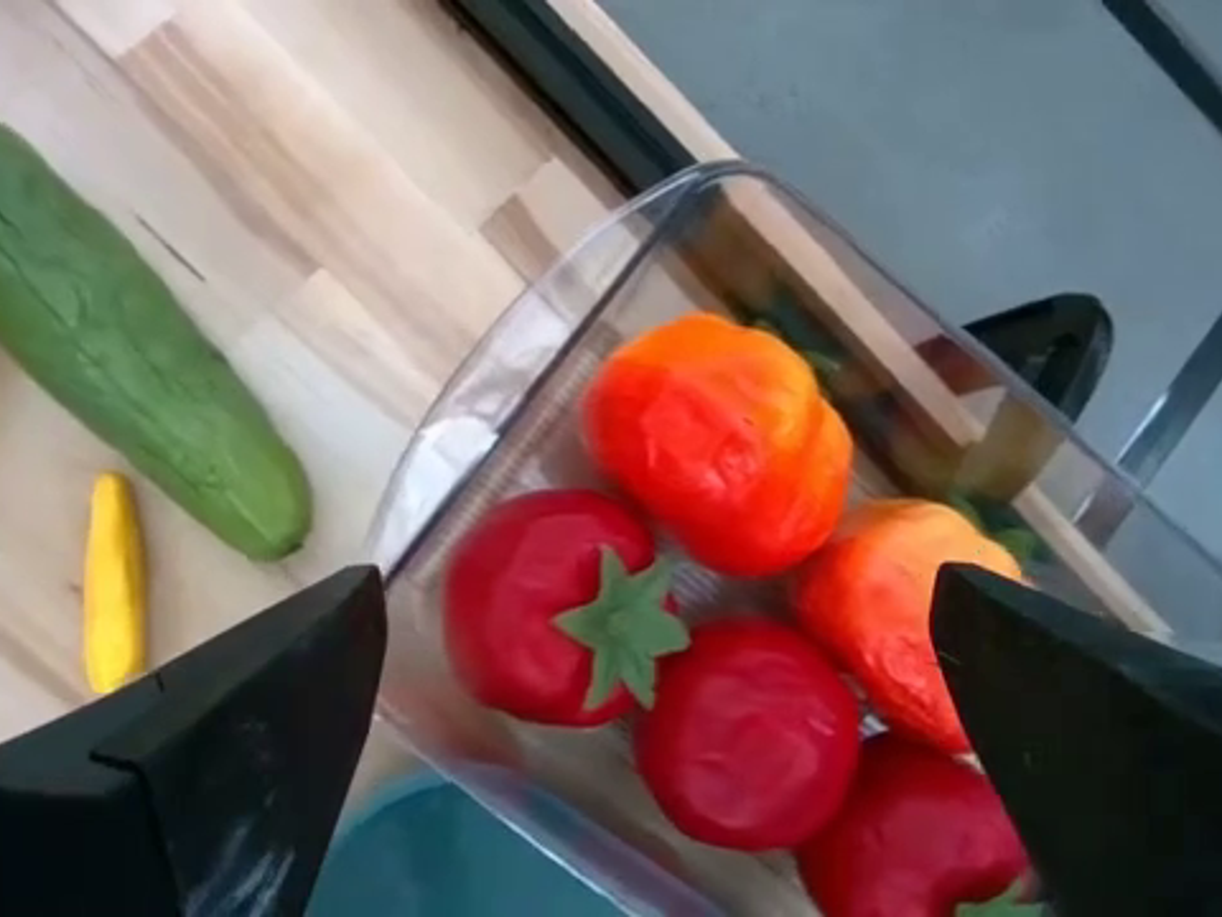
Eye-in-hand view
1. Is the horizontal gap from the cucumber to the left edge bigger than half the image width?
no
2. If a text caption were centered exactly between the red tomato at (744,737) and the cucumber, on which side of the caption would the red tomato at (744,737) be: left or right?
right
3. Which is nearer to bumping into the top border of the picture: the orange pepper at (716,436) or the red tomato at (744,737)?
the orange pepper
